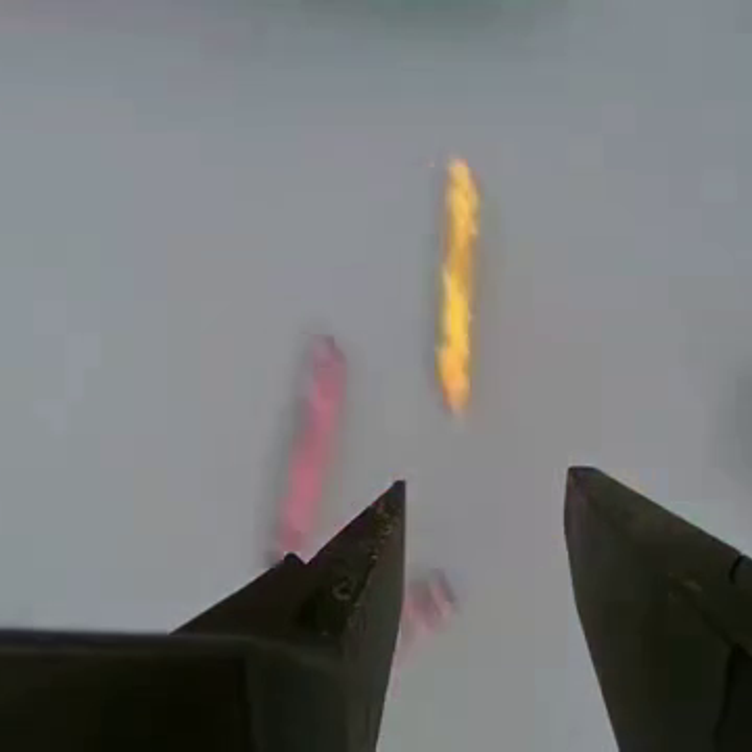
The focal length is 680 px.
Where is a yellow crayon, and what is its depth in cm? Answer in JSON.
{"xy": [464, 195], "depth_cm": 26.8}
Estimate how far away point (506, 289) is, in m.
0.27
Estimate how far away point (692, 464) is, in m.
0.28
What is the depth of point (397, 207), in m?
0.27
